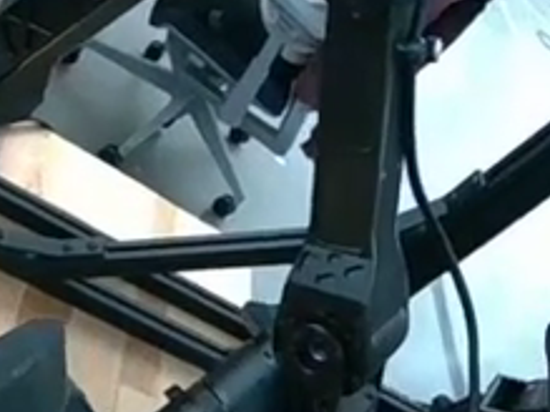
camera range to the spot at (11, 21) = 0.5m.
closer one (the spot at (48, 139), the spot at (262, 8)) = The spot at (48, 139).
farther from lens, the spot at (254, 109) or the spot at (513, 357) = The spot at (513, 357).
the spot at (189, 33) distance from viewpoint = 2.0m.
